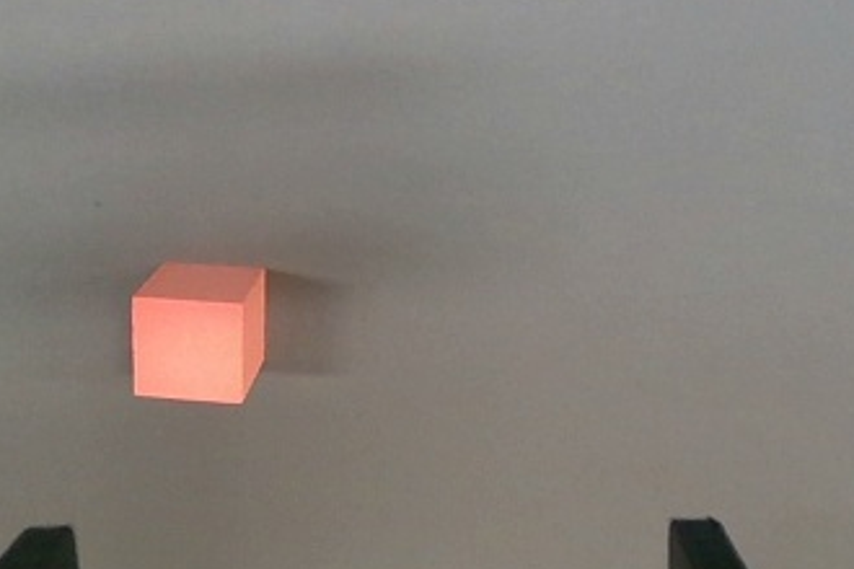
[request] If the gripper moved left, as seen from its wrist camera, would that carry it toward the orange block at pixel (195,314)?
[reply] Yes.
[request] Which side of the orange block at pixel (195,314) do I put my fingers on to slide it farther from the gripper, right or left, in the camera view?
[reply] Right.
